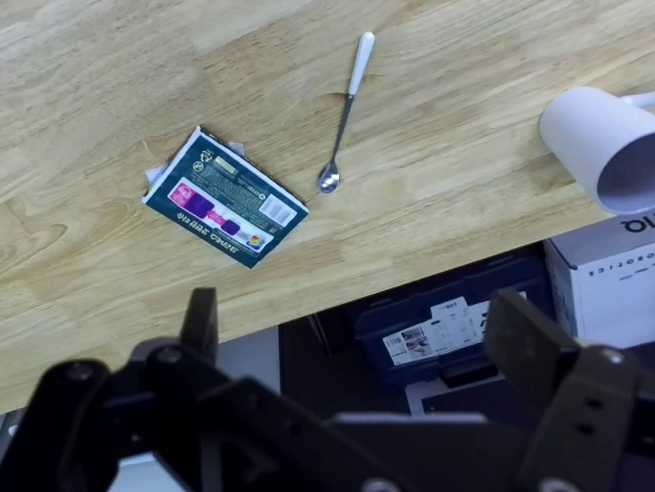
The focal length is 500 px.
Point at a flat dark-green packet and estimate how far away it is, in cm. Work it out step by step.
Position in the image: (225, 206)
Edge pixels: (169, 163), (280, 242)
Size in the image = sqrt((280 - 169)**2 + (242 - 163)**2) = 136 px
Real size ~ 15.9 cm
Distance = focal length * real size / size in the image = 500 * 15.9 / 136 = 58.5 cm
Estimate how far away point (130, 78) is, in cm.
51.4
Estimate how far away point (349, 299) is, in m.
0.691
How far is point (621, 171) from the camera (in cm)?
49.7
